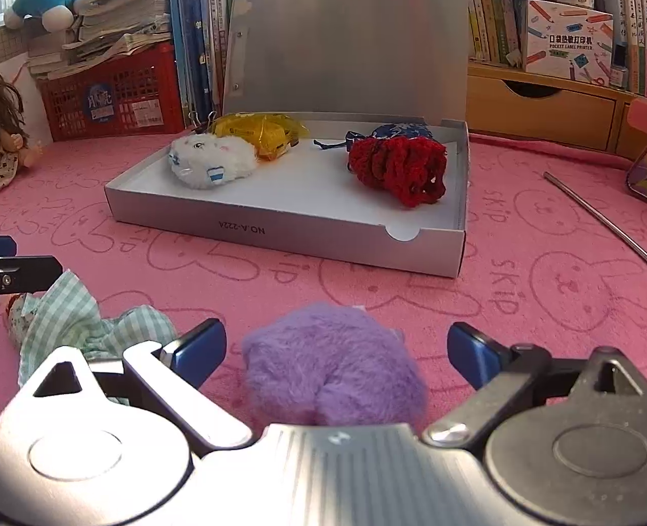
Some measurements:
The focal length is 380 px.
**Question:** How much distance separates the camera from the surface at (x=447, y=296) (centimetres)? A rough figure will do.
**Answer:** The surface at (x=447, y=296) sits about 22 cm away.

**Question:** How far away does the surface at (x=518, y=253) sit from the point where this was shot (centimetres)? A rough figure will do.
**Answer:** Roughly 24 cm from the viewpoint.

**Question:** In this picture, how far from the camera is the surface at (x=418, y=398) (centimetres)? A rough figure will do.
**Answer:** Looks like 14 cm.

**Question:** Quick one: depth of the surface at (x=276, y=221) (centimetres)? A rough figure will do.
**Answer:** 24 cm from the camera.

**Question:** How far away from the viewer does the surface at (x=271, y=145) sit (centimetres)? A rough figure will do.
**Answer:** The camera is 37 cm from the surface at (x=271, y=145).

**Question:** If I'm looking through this camera, how far away is the surface at (x=143, y=291) (centimetres)? A rough figure will do.
**Answer:** Depth: 23 cm.

**Question:** I'd like to know the distance between the surface at (x=143, y=291) and the surface at (x=518, y=253). [centimetres] A rough figure will do.
**Answer:** Estimated: 26 cm.

**Question:** i need the depth for the surface at (x=619, y=254)
[centimetres] A rough figure will do.
**Answer:** It's 23 cm away.

